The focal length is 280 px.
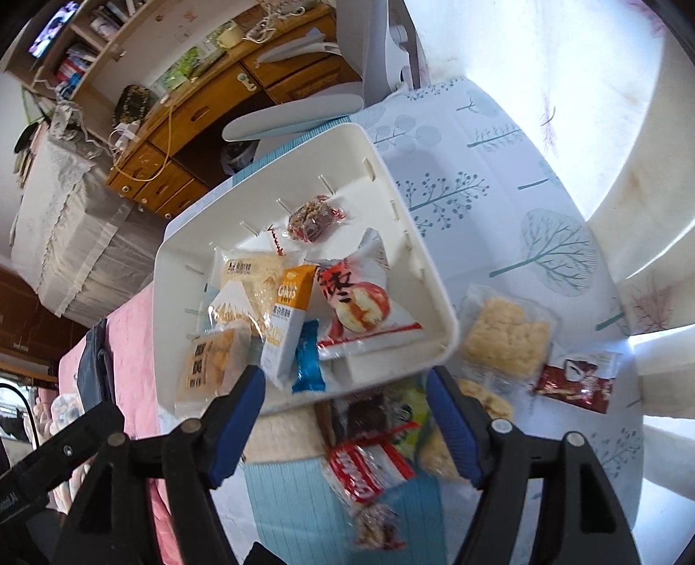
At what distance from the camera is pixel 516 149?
27.7cm

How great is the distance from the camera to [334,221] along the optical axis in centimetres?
33.0

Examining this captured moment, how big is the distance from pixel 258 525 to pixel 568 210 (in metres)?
0.529

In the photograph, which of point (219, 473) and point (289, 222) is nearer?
point (219, 473)

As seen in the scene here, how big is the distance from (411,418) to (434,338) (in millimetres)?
76

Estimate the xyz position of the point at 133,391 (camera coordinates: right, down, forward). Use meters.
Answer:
(-0.641, 0.316, 0.607)

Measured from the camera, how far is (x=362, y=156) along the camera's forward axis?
30.7 cm

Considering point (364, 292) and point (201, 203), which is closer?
point (364, 292)

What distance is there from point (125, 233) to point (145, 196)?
23.5 cm

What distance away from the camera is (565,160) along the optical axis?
224 millimetres

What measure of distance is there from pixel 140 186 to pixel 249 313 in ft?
3.938

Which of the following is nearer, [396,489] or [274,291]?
[396,489]

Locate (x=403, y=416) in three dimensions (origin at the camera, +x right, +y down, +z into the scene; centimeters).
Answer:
(4.7, 11.1, 21.0)

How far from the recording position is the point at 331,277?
23.8 cm

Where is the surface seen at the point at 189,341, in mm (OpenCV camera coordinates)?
(-210, 76, 324)

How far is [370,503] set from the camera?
19.3 cm

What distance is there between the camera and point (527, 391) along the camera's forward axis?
7.92 inches

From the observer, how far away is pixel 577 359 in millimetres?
175

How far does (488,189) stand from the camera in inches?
10.87

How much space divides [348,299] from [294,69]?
97.5 cm

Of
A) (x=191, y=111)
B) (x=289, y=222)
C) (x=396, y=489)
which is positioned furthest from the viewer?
(x=191, y=111)

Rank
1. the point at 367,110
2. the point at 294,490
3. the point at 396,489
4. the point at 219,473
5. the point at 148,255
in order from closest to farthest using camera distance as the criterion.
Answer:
the point at 219,473, the point at 396,489, the point at 294,490, the point at 367,110, the point at 148,255

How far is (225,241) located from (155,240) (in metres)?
1.254
